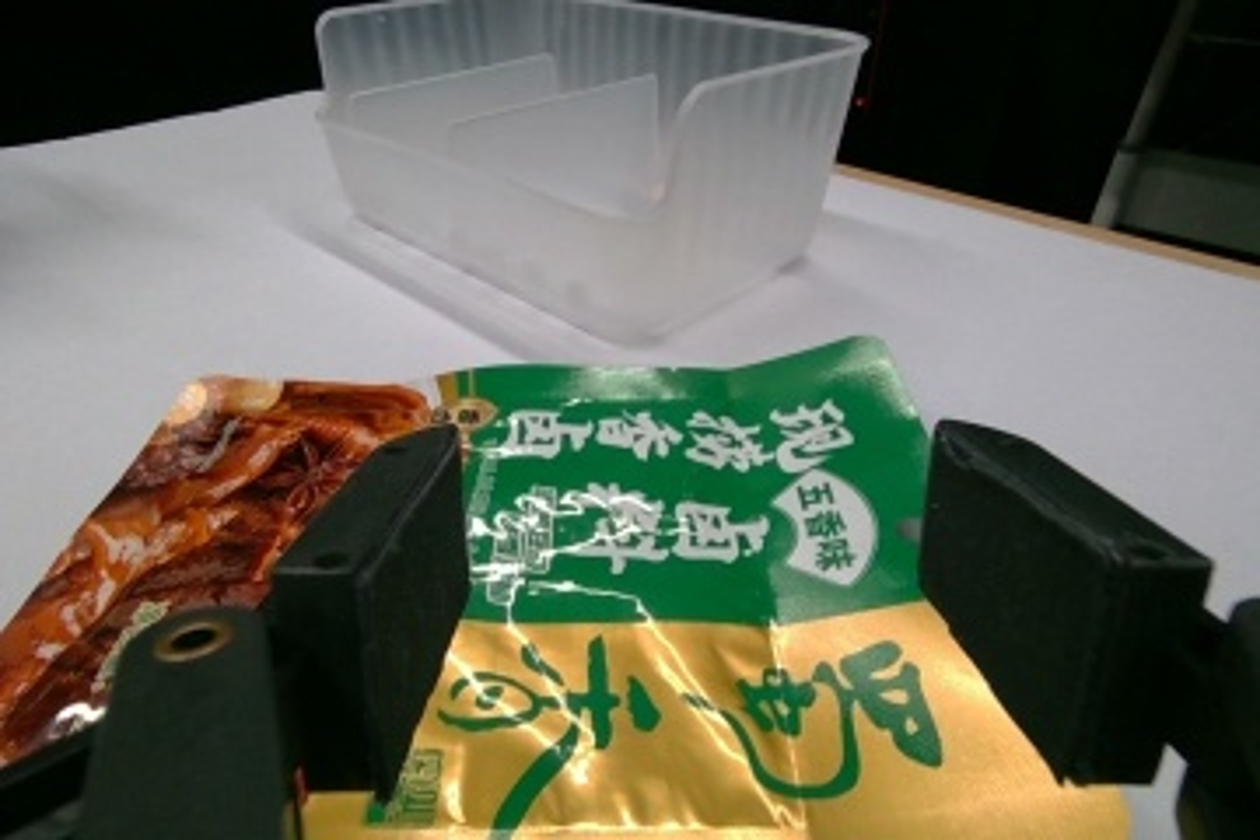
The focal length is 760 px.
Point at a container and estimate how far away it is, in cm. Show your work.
Location: (582, 141)
Endpoints: (326, 130), (819, 197)
Size in the image = sqrt((819 - 326)**2 + (197 - 130)**2) = 498 px
Real size ~ 22.6 cm
Depth = focal length * real size / size in the image = 760 * 22.6 / 498 = 34.5 cm
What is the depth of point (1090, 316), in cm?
31.0
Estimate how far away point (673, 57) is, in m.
0.364
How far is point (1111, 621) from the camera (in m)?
0.067
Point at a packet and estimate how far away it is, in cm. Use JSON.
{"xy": [708, 680], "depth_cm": 16.0}
